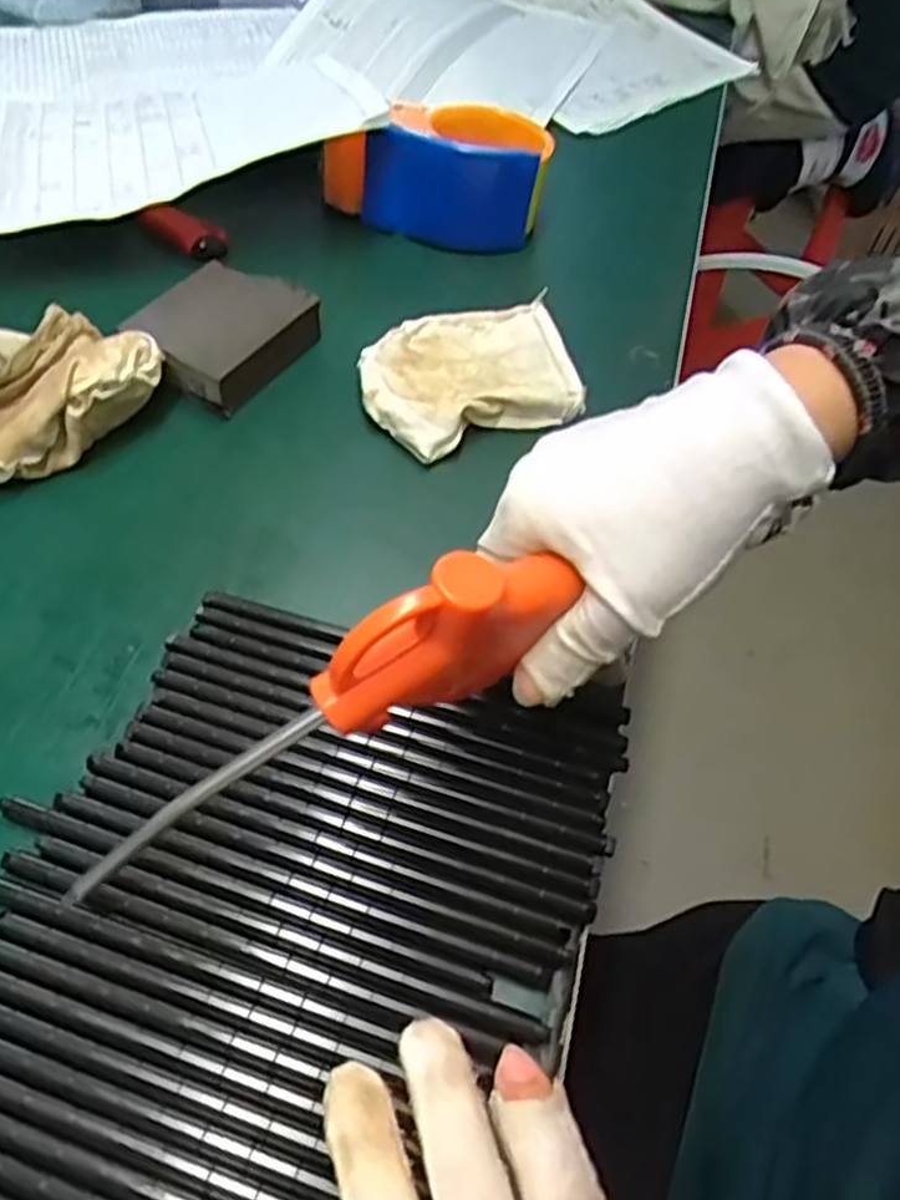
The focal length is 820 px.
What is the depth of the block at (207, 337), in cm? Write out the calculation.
Edges: (181, 390), (302, 288)
Physical span: about 8.2 cm
Apparent span = sqrt((302 - 181)^2 + (390 - 288)^2) = 158 px
Depth = focal length * physical span / apparent span = 820 * 8.2 / 158 = 42.6 cm
